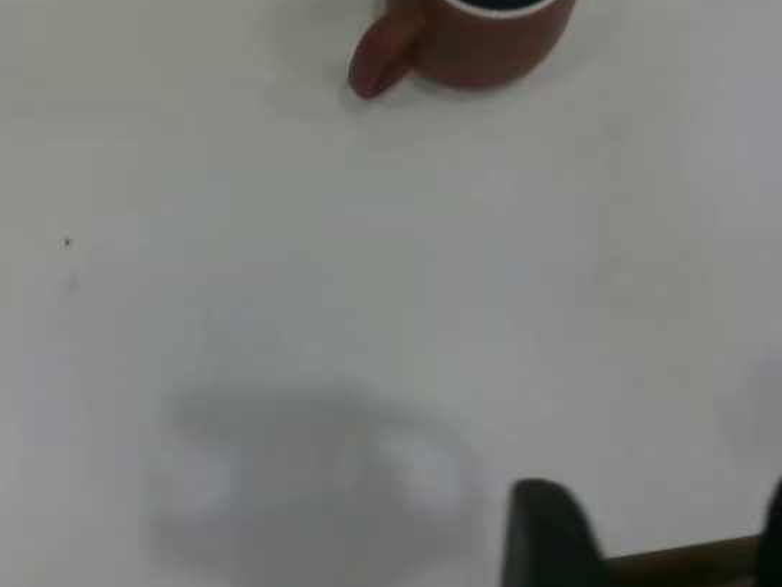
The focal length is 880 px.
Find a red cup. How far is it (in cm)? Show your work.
Pixel: (472, 36)
Opposite edges: (360, 42), (557, 42)
Span in pixels = 557 - 360 = 197 px
Physical span ≈ 9.8 cm
Distance = focal length · physical span / span in pixels = 880 · 9.8 / 197 = 43.8 cm
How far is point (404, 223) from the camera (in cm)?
46.4
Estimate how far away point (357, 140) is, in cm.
46.9
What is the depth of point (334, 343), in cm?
45.8
